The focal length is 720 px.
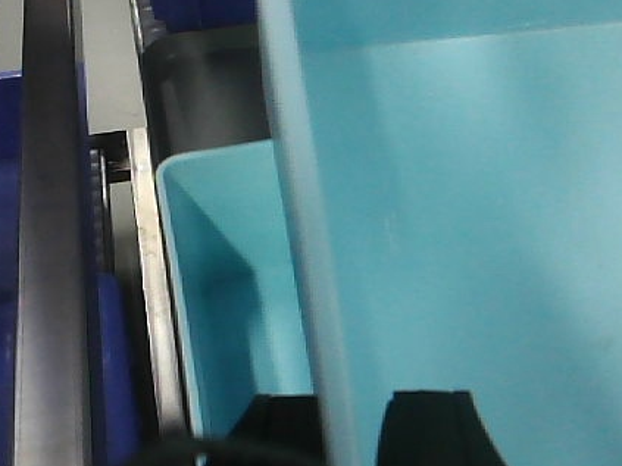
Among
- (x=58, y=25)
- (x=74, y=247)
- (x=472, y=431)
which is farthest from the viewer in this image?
(x=58, y=25)

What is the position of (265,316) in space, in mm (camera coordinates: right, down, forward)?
(-28, 52, 448)

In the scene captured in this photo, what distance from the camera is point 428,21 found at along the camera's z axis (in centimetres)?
21.5

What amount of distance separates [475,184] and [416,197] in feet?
0.058

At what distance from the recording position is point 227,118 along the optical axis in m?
0.560

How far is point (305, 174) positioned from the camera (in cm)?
10.8

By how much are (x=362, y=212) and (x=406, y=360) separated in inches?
1.70

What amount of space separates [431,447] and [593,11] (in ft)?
0.561

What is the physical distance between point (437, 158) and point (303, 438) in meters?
0.130

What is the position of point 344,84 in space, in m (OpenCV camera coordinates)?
(0.010, -0.044, 0.215)

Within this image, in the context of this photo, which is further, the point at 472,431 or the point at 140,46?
the point at 140,46

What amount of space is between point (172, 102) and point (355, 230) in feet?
1.330

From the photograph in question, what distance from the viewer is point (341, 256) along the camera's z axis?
198 millimetres

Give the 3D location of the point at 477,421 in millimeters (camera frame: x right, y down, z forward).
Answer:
(23, 26, 99)

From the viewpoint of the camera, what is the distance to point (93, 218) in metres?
0.460

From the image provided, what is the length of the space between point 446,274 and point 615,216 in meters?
0.052

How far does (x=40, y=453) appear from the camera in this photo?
1.181ft

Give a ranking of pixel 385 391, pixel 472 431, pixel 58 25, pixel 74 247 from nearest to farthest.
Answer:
pixel 472 431
pixel 385 391
pixel 74 247
pixel 58 25

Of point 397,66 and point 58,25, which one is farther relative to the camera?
point 58,25

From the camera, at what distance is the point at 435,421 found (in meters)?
0.097

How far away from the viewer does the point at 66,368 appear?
1.276ft

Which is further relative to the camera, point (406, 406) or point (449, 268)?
point (449, 268)

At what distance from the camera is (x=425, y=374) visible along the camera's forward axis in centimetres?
19.3
